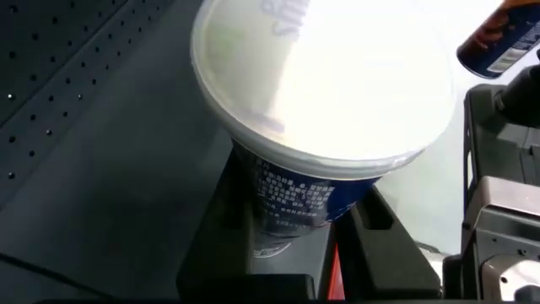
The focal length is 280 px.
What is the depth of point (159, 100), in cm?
30.8
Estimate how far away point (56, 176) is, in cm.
25.8
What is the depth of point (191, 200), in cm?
25.2
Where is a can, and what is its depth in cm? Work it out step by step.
Pixel: (504, 37)
Edges: (488, 19), (524, 55)
Apparent span = √((524 − 488)² + (55 − 19)²) = 51 px
True span ≈ 6.3 cm
Distance from the camera = focal length × true span ÷ apparent span = 280 × 6.3 ÷ 51 = 34.6 cm
